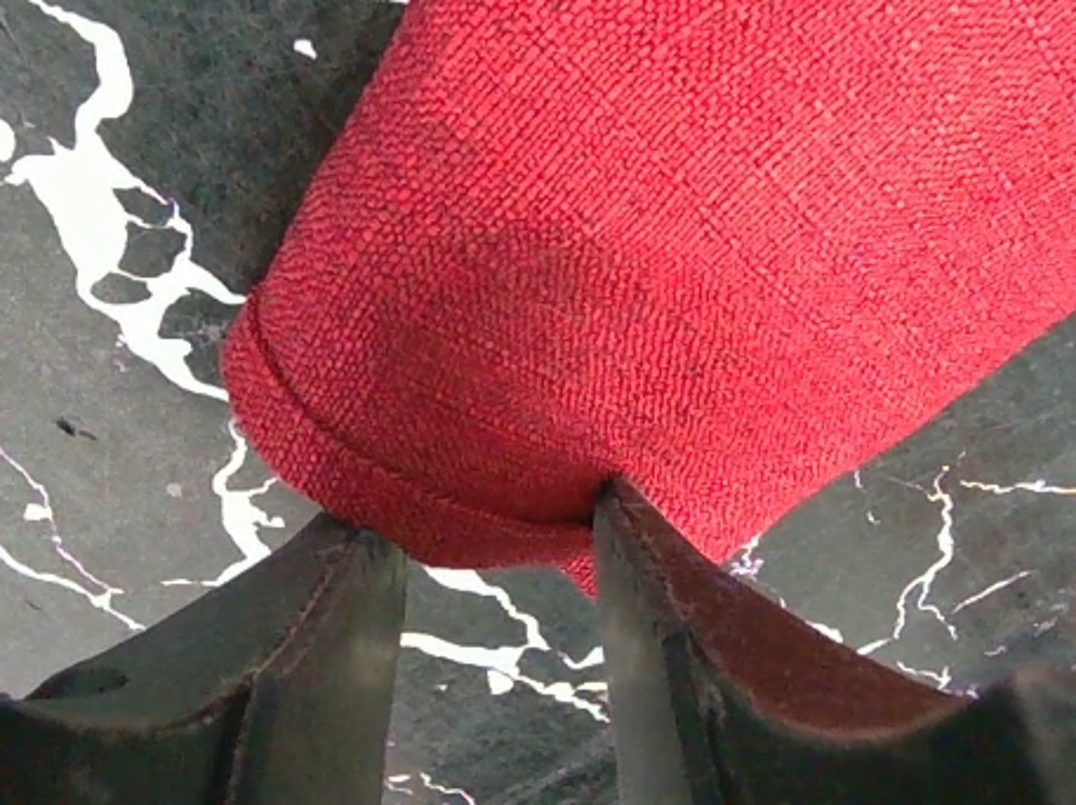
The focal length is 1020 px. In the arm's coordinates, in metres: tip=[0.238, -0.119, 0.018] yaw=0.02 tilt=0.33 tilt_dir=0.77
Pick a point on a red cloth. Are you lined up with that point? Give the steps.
Red cloth: pixel (851, 57)
Going straight down, the gripper lands at: (495, 488)
Gap right in the picture ≈ 0.034 m
Gap up in the picture ≈ 0.067 m
Picture right, in the arm's axes = (cos(yaw), sin(yaw)) = (cos(0.02), sin(0.02)) = (1.000, 0.020)
Picture up, in the arm's axes = (-sin(yaw), cos(yaw)) = (-0.020, 1.000)
Move = gap right × picture right + gap up × picture up = 0.034 × (1.000, 0.020) + 0.067 × (-0.020, 1.000) = (0.033, 0.068) m
Goal = tip + move = (0.238, -0.119) + (0.033, 0.068) = (0.271, -0.051) m
Distance to move = √(0.033² + 0.068²) = 0.076 m
Lined up (within 0.02 m)? 0.076 ≥ 0.02, so no
